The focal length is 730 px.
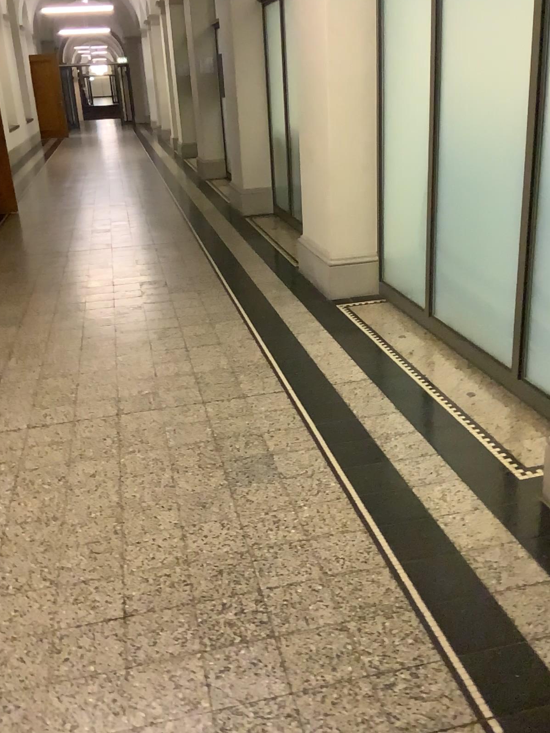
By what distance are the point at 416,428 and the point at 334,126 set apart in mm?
2390

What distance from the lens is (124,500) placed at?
8.94ft

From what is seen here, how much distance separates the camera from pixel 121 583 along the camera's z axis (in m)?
2.29

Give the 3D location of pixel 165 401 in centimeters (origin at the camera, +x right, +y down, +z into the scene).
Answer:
(-53, 17, 354)

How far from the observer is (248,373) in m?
3.81

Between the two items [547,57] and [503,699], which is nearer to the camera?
[503,699]

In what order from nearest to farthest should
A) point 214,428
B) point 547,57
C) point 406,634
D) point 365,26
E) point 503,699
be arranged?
point 503,699, point 406,634, point 547,57, point 214,428, point 365,26

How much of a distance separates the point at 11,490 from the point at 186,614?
1.07 metres

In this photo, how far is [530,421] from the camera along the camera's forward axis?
309 cm

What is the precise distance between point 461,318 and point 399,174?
124 cm

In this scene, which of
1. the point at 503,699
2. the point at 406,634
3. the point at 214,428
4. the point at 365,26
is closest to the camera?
the point at 503,699

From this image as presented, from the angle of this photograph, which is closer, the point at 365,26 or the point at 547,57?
the point at 547,57

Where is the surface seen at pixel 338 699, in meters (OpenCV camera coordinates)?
(0.15, 0.82, 1.82)

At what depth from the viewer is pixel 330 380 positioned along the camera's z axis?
368cm

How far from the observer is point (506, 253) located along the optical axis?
129 inches

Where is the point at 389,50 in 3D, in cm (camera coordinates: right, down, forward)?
(72, -200, 456)

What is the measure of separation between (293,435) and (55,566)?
1.15m

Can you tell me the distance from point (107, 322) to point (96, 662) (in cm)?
297

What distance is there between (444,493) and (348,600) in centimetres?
67

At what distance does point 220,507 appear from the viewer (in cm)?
265

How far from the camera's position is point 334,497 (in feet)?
8.80

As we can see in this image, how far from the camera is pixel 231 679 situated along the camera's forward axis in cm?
190
